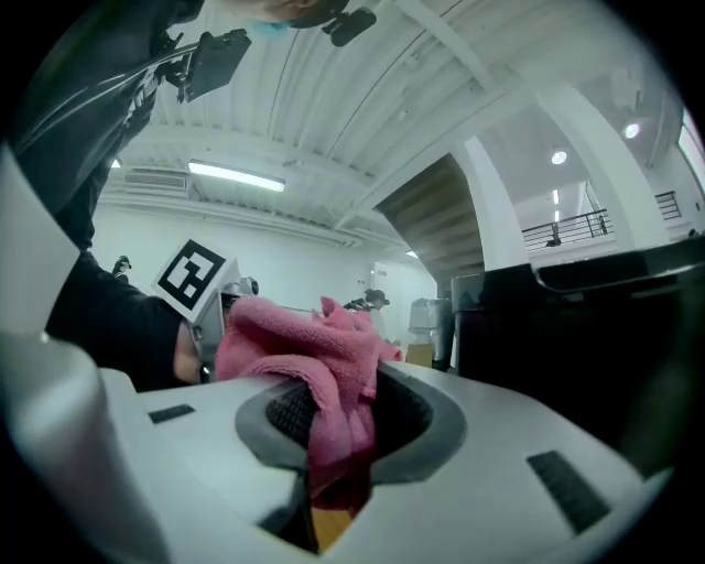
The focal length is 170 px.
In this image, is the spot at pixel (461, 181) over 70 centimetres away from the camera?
Yes
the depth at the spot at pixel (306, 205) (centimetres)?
268.7
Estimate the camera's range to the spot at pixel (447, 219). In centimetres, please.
205.3
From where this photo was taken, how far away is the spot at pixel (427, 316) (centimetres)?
217.3
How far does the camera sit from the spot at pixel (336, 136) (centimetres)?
145.9
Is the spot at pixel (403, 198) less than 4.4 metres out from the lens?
Yes
